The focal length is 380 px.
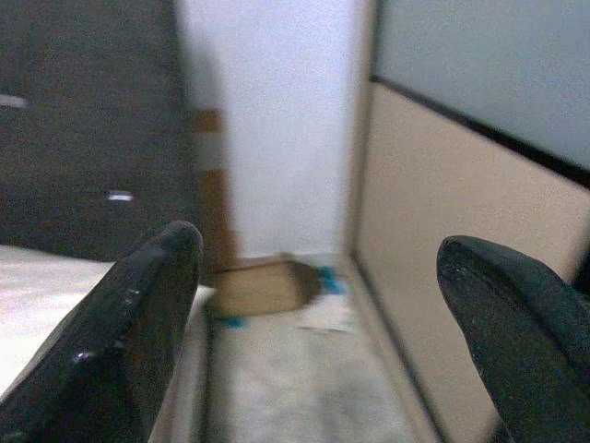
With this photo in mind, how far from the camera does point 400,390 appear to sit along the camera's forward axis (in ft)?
2.908

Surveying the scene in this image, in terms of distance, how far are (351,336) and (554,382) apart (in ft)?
3.408

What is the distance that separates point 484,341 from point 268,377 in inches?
36.66

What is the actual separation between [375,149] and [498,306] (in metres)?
0.922

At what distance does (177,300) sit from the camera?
3.15 inches

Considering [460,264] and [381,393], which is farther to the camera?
[381,393]

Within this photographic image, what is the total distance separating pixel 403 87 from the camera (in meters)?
0.815

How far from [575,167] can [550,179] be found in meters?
0.033

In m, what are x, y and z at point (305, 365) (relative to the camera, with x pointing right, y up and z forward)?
(0.017, -0.369, 0.968)

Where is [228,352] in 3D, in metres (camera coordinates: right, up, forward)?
(-0.187, -0.344, 0.990)

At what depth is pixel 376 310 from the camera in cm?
102.9

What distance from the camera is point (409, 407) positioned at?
847mm

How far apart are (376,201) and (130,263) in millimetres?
935

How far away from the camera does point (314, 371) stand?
3.126 ft

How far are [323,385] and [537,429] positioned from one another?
36.48 inches

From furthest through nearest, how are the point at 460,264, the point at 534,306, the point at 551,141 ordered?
the point at 551,141
the point at 460,264
the point at 534,306

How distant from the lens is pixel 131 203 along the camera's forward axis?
748 millimetres

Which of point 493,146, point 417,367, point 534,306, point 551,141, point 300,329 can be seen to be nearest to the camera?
point 534,306

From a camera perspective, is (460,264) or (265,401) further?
(265,401)

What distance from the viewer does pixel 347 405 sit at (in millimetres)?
879

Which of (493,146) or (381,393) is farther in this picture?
(381,393)

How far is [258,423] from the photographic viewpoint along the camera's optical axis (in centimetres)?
84.3

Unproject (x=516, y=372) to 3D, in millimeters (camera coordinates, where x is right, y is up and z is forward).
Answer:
(41, -28, 71)
